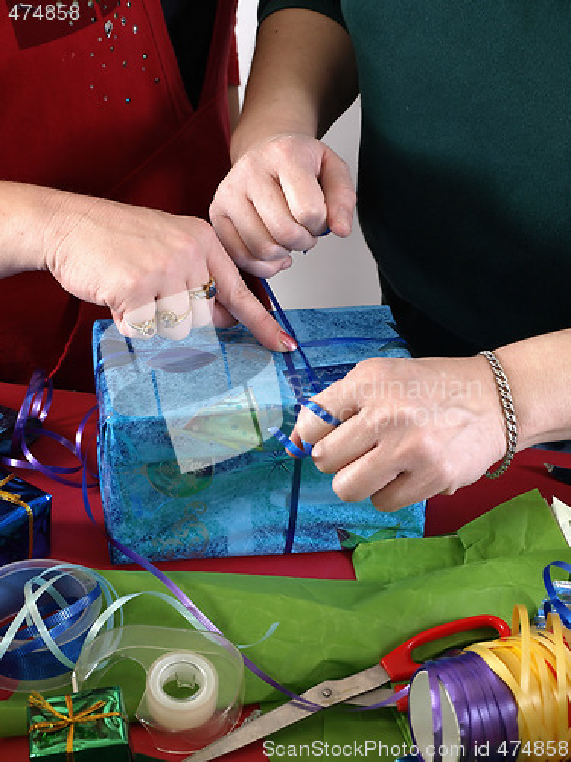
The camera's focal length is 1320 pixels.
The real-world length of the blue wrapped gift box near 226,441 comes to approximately 205 millimetres.
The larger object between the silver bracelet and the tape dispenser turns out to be the tape dispenser.
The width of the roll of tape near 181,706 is 44 millimetres.
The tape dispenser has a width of 65 millimetres.
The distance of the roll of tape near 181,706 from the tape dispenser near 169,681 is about 30 millimetres.
